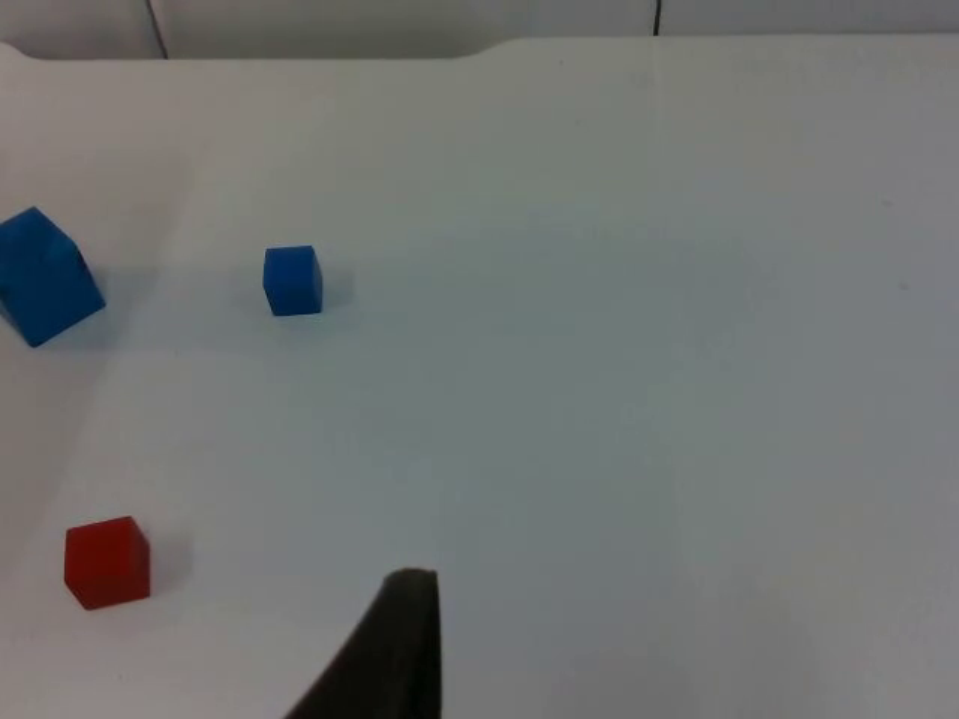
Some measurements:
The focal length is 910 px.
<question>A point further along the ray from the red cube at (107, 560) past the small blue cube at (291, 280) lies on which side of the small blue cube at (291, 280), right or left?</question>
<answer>right</answer>
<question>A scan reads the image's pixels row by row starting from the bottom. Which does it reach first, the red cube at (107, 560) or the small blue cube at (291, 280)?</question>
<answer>the red cube</answer>
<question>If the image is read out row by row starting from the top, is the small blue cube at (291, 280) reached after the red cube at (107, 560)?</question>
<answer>no</answer>
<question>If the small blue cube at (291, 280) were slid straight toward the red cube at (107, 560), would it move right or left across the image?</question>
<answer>left</answer>
